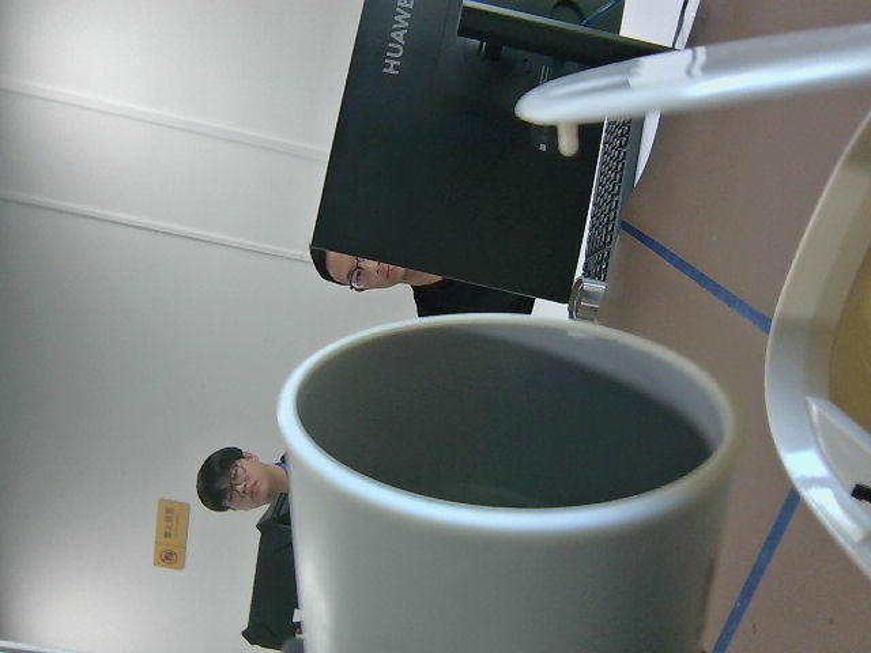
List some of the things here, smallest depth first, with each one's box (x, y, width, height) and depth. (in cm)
1. white bowl: [765, 114, 106, 463], 16.9 cm
2. black Huawei monitor: [312, 0, 294, 302], 74.4 cm

